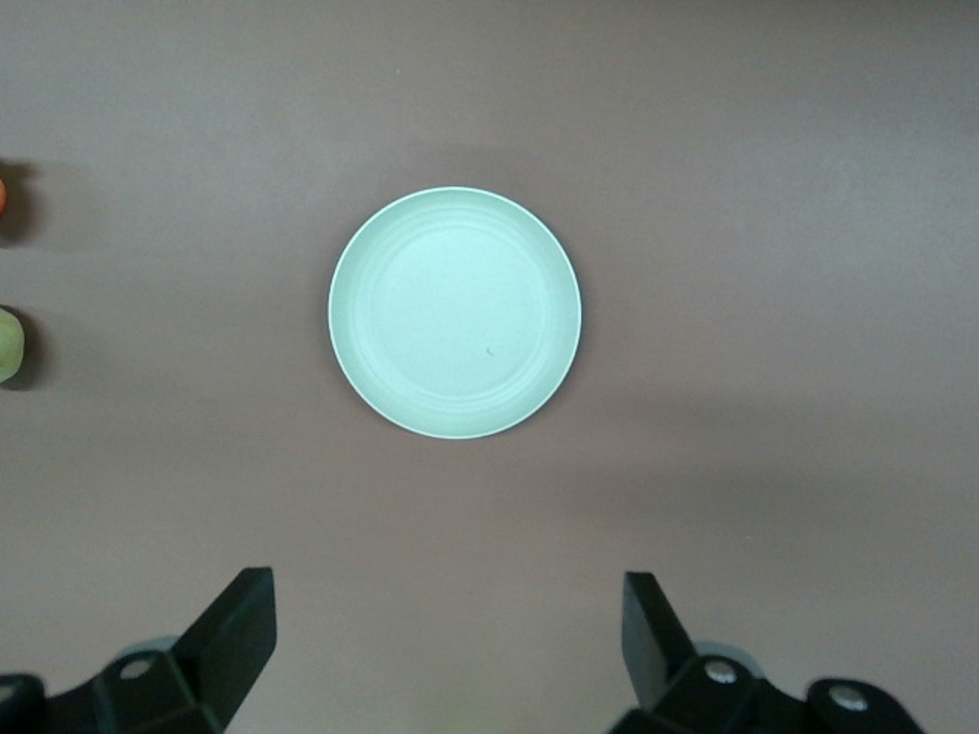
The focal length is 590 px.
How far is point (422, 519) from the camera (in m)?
0.59
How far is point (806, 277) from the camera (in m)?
0.54
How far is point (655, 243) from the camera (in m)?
0.54
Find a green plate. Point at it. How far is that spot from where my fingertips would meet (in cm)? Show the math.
Where the fingertips would meet: pixel (454, 584), depth ≈ 16.4 cm
Green plate: pixel (456, 298), depth ≈ 54.8 cm
Forward = object depth - fingertip depth = 54.8 - 16.4 = 38.4 cm
Right of the fingertips ≈ -2.3 cm
Down from the fingertips ≈ -12.5 cm
Distance = sqrt(forward^2 + right^2 + down^2) = sqrt(38.4^2 + (-2.3)^2 + (-12.5)^2) = 40.4 cm
